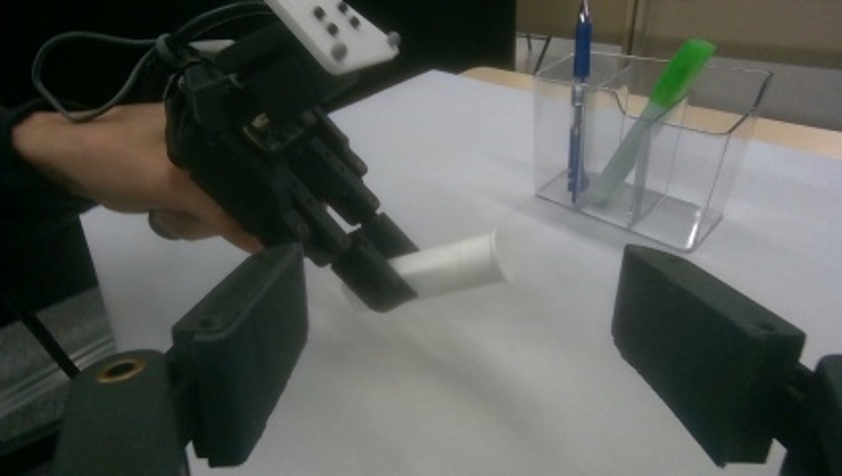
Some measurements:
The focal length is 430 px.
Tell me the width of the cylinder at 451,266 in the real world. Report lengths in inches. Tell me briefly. A grasp on the cylinder at 451,266 requires a jaw opening of about 1 in.
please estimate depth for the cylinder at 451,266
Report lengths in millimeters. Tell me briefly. Along the camera's viewing axis, the cylinder at 451,266 is 206 mm out.
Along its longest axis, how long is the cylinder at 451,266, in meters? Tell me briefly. Lengthwise, the cylinder at 451,266 comes in at around 0.05 m.
